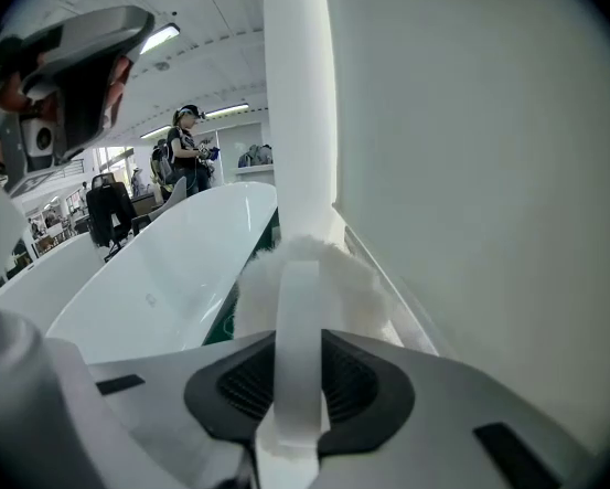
Query: What's the camera's distance to the surface at (195, 229)? Roughly is fine.
Result: ~75 centimeters
Query: Less than 300 centimeters from the camera: is that where the surface at (217, 139) is? Reply YES or NO.
Result: NO
Query: Is the distance from the camera to the surface at (227, 105) greater than the distance to the surface at (189, 156)? Reply YES or NO.
Result: YES
